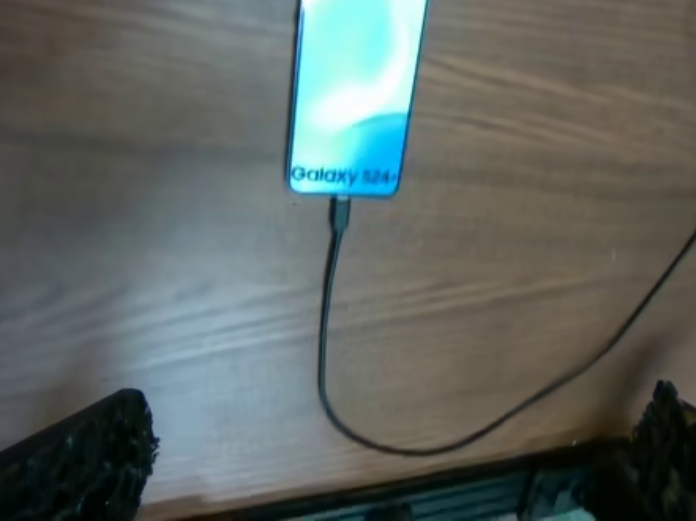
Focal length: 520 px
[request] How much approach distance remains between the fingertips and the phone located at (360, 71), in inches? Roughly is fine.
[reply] The gripper's remaining advance to be level with the phone located at (360, 71) is 10 inches.
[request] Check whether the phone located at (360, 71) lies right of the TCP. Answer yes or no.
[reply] no
